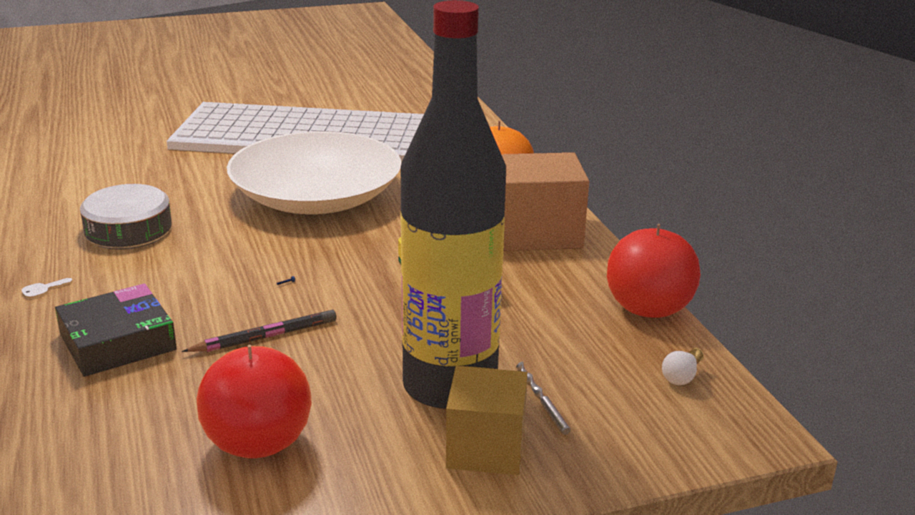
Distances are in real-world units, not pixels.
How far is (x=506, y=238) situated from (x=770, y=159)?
2.27 meters

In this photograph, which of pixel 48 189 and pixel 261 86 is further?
pixel 261 86

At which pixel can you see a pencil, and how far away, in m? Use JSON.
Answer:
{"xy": [264, 332], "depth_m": 0.888}

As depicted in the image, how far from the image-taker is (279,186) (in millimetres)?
1153

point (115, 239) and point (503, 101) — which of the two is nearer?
point (115, 239)

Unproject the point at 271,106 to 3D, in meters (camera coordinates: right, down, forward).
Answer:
(-0.235, -0.190, 1.330)

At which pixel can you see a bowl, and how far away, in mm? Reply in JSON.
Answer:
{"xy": [314, 171], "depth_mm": 1185}

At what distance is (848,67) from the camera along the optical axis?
388.1 cm

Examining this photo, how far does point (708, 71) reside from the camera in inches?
150.32

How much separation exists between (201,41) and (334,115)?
0.42 m

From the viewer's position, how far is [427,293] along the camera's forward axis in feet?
2.51

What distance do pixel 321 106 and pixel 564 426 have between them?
28.65 inches

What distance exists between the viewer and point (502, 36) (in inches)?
163.36

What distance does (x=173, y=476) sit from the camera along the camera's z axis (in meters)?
0.74

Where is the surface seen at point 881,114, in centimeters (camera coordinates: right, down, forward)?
(138.7, -46.9, 345.9)

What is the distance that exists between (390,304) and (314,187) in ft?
0.84

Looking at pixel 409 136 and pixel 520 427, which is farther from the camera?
pixel 409 136

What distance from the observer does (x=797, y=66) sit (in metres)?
3.89

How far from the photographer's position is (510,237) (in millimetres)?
1030
